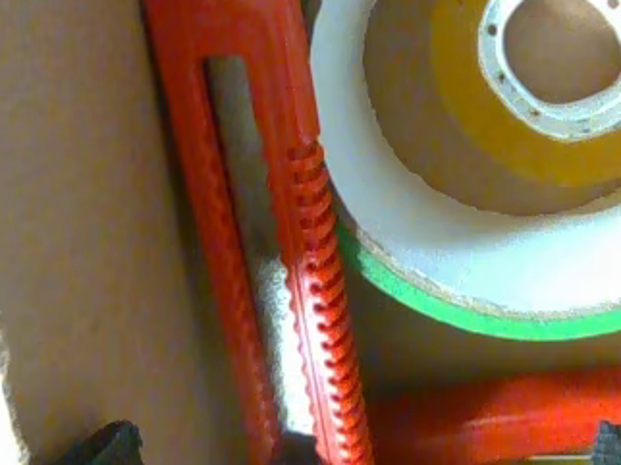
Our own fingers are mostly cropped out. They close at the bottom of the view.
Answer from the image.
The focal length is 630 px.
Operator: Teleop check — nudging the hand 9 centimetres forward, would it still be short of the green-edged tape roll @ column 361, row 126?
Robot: No.
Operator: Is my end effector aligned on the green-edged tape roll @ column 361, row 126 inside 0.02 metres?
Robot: No.
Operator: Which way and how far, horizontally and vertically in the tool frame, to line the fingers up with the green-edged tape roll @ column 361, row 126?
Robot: Left by 0.3 centimetres; up by 3.4 centimetres.
